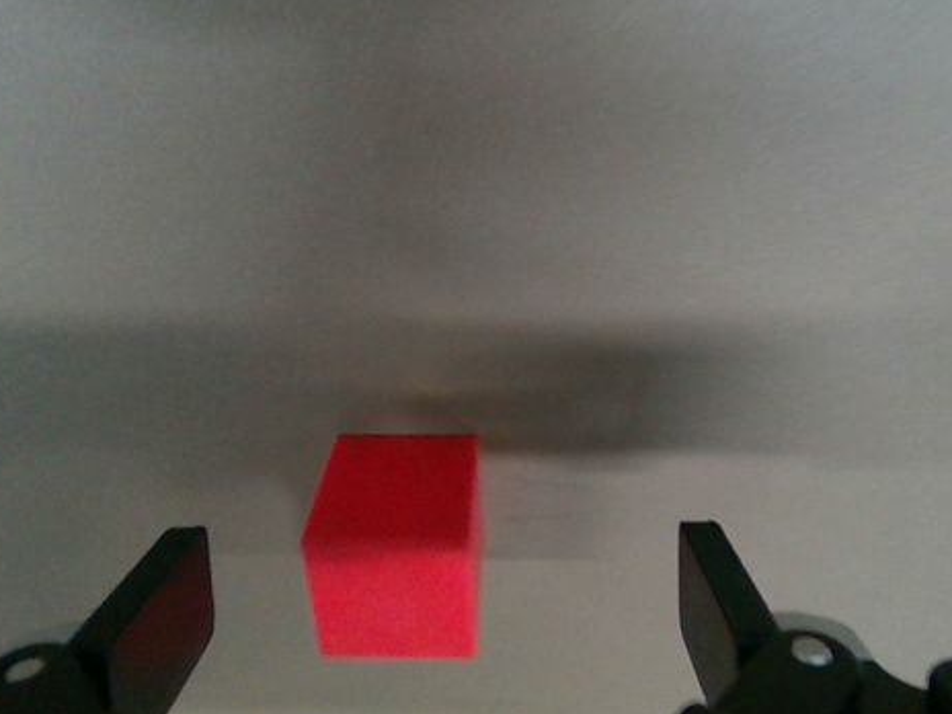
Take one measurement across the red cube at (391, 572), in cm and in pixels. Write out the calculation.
True span ≈ 4.8 cm
Edges: (391, 435), (391, 657)
Span in pixels = 657 − 435 = 222 px
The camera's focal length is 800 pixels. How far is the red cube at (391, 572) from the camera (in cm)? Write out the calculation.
Depth = focal length × true span ÷ span in pixels = 800 × 4.8 ÷ 222 = 17.3 cm
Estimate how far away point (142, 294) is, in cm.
17.8
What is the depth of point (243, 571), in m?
0.213
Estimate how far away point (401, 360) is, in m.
0.183
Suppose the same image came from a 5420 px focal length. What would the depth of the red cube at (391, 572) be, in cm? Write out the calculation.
Depth = focal length × true span ÷ span in pixels = 5420 × 4.8 ÷ 222 = 117.2 cm
